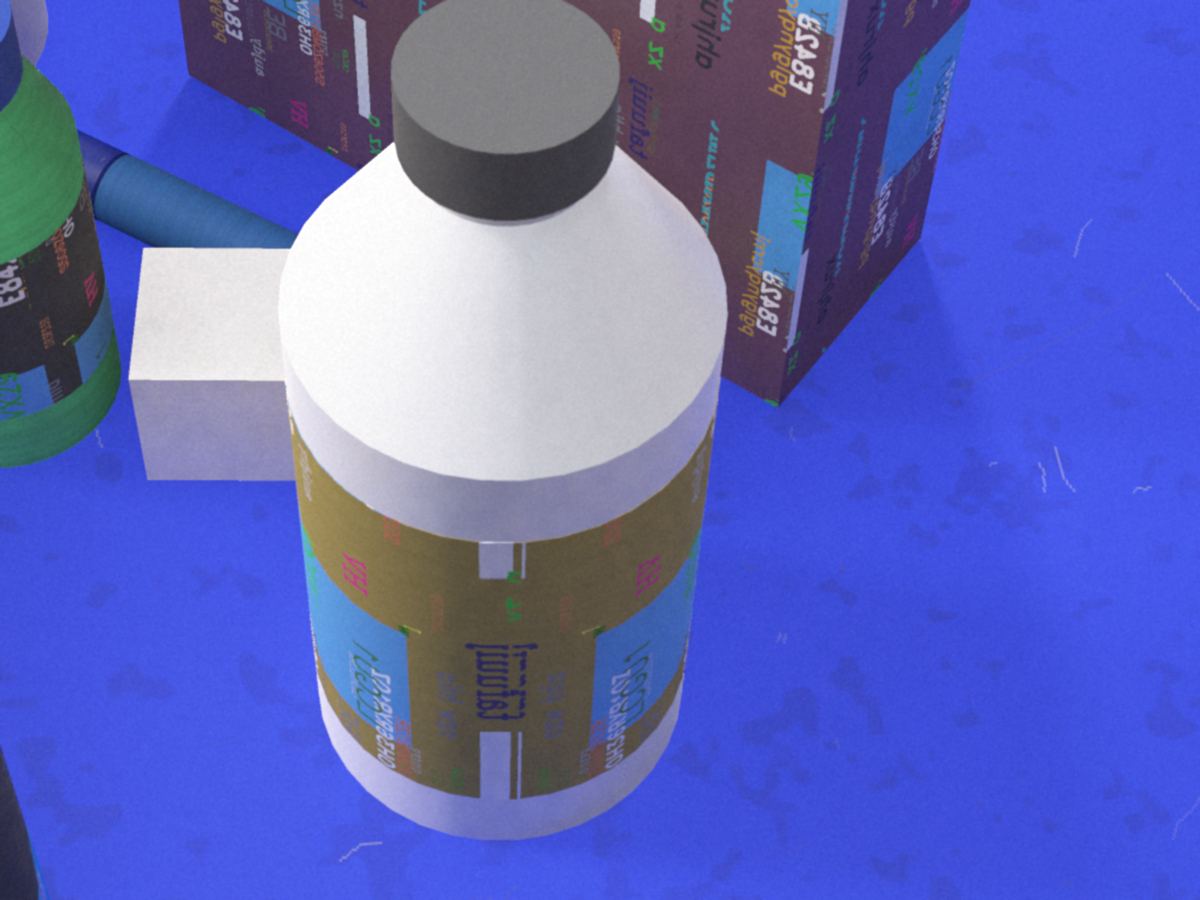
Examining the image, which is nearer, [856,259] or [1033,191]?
[856,259]

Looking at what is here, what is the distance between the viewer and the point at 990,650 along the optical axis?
462 millimetres

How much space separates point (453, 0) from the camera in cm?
33.7

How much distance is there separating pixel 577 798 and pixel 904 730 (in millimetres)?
63

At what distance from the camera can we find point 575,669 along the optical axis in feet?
1.292

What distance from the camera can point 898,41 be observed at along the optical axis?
0.441m

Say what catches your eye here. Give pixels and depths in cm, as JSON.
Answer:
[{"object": "cube", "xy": [211, 365], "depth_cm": 45.5}]

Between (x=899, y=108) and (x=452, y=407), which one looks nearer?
(x=452, y=407)

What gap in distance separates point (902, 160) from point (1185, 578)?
0.313 feet

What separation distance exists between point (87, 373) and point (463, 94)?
0.549 feet

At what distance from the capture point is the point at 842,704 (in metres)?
0.454

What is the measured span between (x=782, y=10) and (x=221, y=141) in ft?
0.523

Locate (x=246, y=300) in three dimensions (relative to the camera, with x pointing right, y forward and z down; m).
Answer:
(-0.065, 0.464, -0.028)

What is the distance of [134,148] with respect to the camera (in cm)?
52.7

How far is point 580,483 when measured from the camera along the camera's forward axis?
353 millimetres

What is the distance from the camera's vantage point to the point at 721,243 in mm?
467

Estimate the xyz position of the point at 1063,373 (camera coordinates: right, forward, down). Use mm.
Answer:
(92, 501, -15)

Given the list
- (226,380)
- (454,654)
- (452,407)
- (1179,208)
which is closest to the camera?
(452,407)
